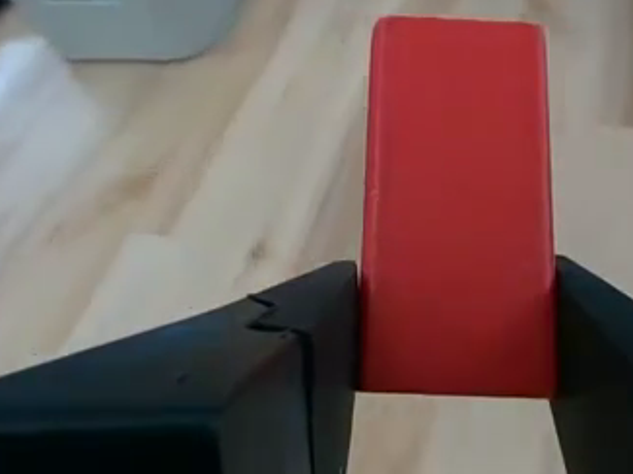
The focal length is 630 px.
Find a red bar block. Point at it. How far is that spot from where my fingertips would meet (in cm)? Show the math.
Where the fingertips would meet: pixel (443, 292), depth ≈ 11.0 cm
Red bar block: pixel (459, 206), depth ≈ 10.3 cm
Ahead = object depth - fingertip depth = 10.3 - 11.0 = -0.7 cm
Right of the fingertips ≈ 0.2 cm
Down from the fingertips ≈ -1.5 cm
Total distance = √(ahead² + right² + down²) = √((-0.7)² + 0.2² + (-1.5)²) = 1.7 cm
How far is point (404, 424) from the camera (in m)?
0.247
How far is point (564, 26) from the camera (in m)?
0.387
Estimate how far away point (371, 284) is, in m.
0.100
